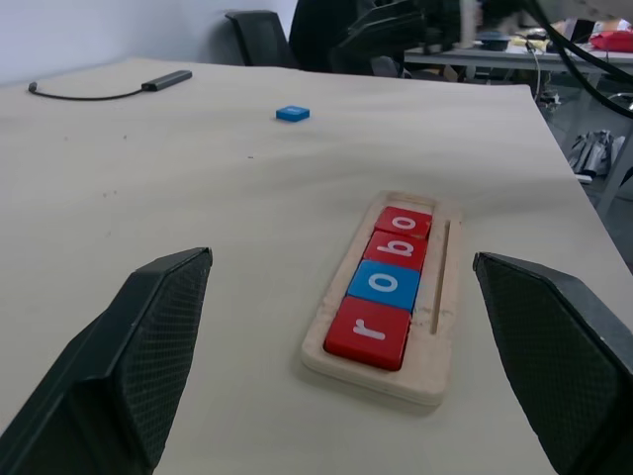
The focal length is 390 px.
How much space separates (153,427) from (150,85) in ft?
2.180

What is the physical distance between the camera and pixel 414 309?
20.4 centimetres

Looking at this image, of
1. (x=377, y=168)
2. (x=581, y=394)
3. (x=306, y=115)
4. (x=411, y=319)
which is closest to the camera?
(x=581, y=394)

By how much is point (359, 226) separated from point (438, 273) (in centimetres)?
7.8

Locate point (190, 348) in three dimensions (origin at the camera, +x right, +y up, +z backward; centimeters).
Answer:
(-2.9, -2.5, -8.9)

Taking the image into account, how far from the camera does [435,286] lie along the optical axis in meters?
0.221

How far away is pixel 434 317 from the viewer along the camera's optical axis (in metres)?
0.202

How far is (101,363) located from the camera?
0.187ft

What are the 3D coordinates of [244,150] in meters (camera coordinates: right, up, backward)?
(-0.076, 0.095, -0.417)

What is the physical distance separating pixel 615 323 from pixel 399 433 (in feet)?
0.377

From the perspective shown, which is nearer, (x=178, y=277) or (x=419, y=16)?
(x=178, y=277)

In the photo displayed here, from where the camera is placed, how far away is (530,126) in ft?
1.646

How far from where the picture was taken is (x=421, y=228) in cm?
26.7

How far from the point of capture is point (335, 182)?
35.2 centimetres

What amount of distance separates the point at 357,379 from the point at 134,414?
127mm

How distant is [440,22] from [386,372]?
254 millimetres

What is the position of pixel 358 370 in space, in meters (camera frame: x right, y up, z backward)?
(0.019, -0.059, -0.174)

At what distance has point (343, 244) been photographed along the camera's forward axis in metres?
0.271

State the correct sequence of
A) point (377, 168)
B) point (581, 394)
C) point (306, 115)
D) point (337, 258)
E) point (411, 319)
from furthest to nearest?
point (306, 115) > point (377, 168) > point (337, 258) > point (411, 319) > point (581, 394)

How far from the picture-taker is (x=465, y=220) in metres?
0.294

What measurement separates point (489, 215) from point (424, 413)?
18.7 cm

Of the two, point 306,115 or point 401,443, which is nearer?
point 401,443

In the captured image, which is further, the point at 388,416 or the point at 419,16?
the point at 419,16
